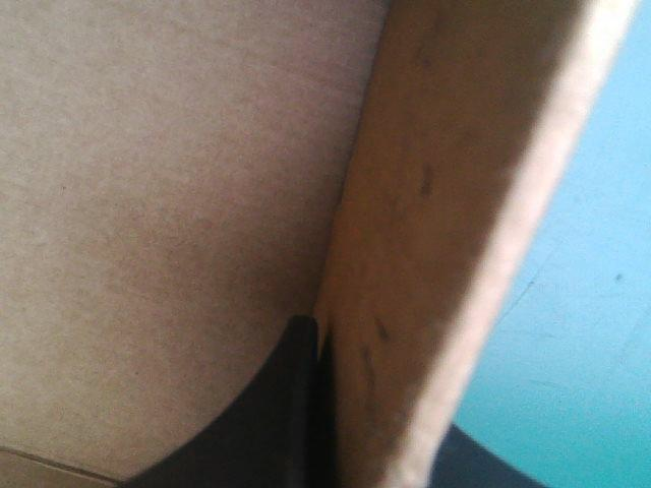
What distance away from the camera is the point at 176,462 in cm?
6.4

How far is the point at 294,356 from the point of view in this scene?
9.7cm

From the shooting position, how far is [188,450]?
0.067m

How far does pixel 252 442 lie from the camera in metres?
0.069

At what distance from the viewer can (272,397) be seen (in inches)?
3.27

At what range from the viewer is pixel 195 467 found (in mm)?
62

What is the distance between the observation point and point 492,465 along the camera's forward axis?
0.065 metres
